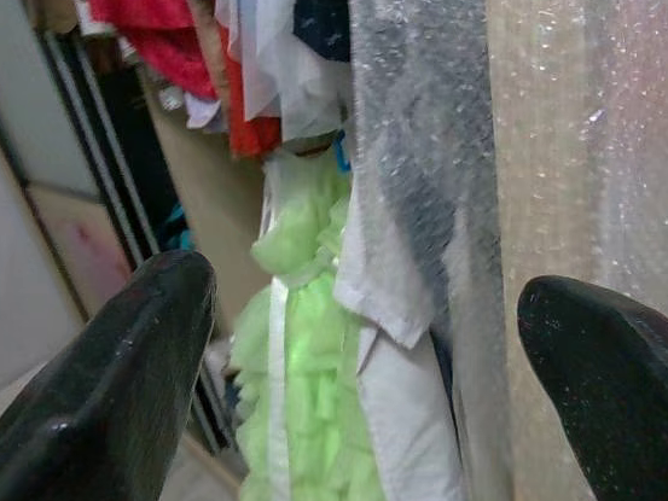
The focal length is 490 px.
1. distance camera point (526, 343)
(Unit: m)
0.103 m
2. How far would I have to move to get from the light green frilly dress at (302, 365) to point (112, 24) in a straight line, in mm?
511 mm
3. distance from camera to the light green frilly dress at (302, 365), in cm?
69.1 cm
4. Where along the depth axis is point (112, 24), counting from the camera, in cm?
62.7 cm
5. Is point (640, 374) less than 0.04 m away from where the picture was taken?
No
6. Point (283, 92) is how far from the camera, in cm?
50.2 cm
